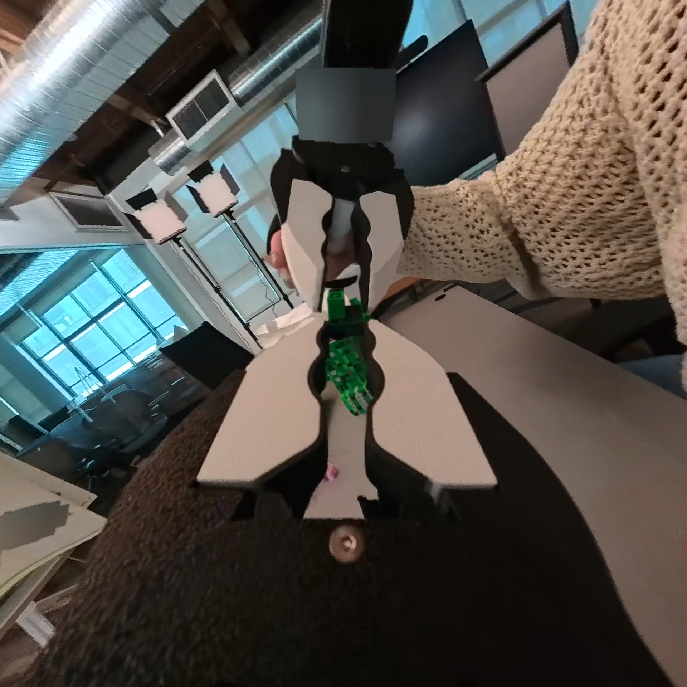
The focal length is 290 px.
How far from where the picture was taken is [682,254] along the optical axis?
0.657 ft

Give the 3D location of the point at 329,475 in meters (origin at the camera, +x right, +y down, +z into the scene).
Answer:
(-0.021, 0.193, 0.421)

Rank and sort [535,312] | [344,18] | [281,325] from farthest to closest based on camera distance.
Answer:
[535,312] > [281,325] > [344,18]

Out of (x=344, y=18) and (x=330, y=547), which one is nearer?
(x=330, y=547)

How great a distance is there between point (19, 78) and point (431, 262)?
302.6 centimetres

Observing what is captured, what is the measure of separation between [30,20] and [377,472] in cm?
381.2

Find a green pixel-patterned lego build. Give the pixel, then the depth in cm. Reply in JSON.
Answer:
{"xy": [347, 375], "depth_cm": 52.0}

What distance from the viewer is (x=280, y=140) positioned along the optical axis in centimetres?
381.7

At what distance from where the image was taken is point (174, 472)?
0.06 m

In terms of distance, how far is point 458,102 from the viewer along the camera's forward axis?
8.007 ft

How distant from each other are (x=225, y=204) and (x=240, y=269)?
2541mm

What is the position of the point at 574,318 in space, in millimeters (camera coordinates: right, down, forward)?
(1086, -115, 1357)

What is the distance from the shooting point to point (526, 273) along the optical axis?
1.128 ft

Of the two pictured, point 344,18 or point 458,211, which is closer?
point 344,18

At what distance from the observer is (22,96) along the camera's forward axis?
185.1cm

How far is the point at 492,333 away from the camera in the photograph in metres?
0.52

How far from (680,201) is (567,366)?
0.710 feet

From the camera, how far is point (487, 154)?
2537 millimetres
